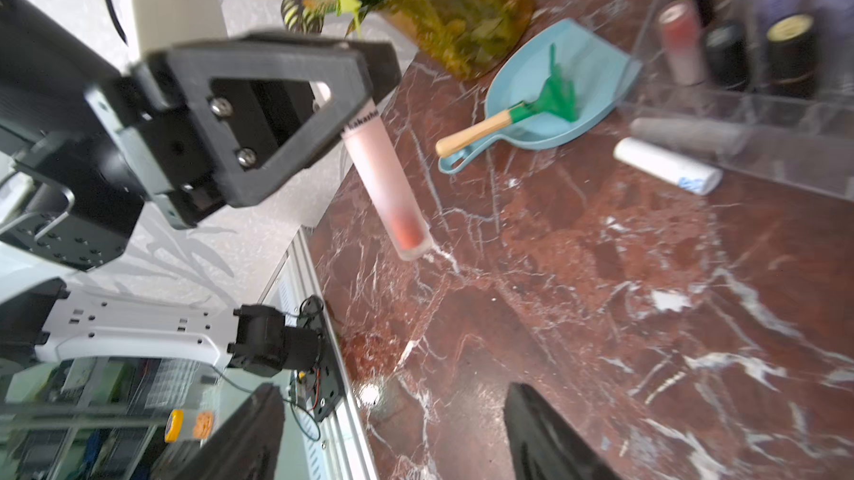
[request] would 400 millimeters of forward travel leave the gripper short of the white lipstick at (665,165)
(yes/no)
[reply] no
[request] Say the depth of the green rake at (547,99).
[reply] The image puts the green rake at (547,99) at a depth of 349 millimeters.
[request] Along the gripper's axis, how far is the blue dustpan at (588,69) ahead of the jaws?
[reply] In the gripper's forward direction, the gap from the tips to the blue dustpan at (588,69) measures 302 millimeters.
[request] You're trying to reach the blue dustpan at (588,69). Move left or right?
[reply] To center on the blue dustpan at (588,69), the arm must translate right.
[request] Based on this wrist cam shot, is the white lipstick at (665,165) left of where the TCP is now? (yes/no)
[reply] no
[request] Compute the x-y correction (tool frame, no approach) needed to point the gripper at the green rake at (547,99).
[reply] The end effector points straight at the green rake at (547,99) after shifting 166 millimeters to the right and 35 millimeters up.
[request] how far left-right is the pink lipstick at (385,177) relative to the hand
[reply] The lateral shift required before the jaws line up with the pink lipstick at (385,177) is 4 millimeters to the left.
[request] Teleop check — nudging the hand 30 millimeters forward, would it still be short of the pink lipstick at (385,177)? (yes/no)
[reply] yes
